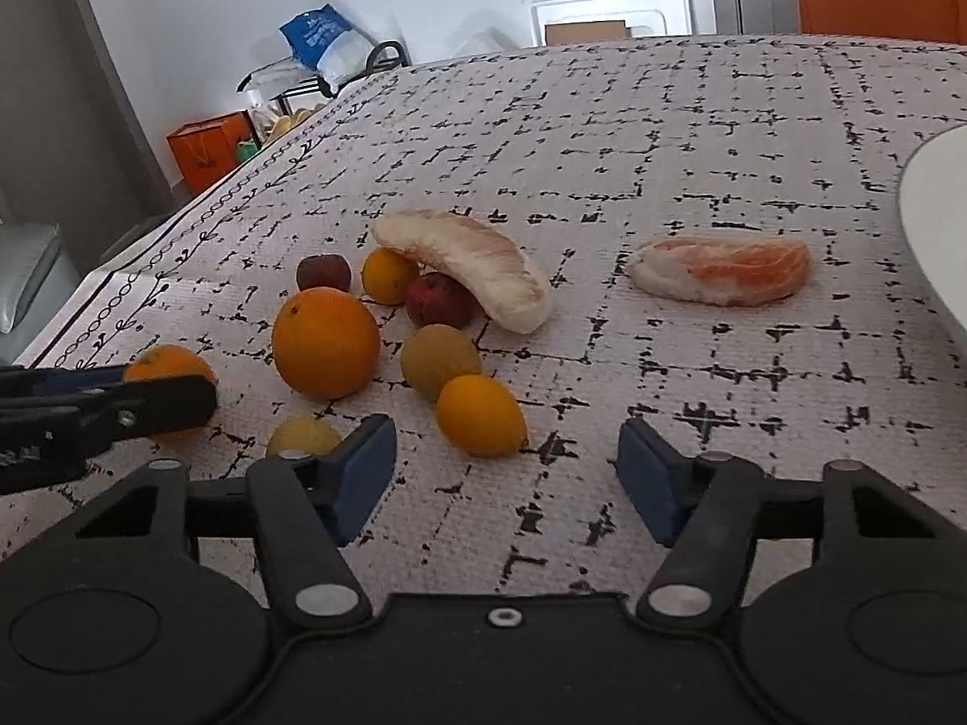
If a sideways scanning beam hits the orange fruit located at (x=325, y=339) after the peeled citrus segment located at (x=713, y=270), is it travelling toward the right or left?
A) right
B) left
B) left
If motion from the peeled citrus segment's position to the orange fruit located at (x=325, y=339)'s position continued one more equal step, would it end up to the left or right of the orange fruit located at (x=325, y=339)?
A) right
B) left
B) left
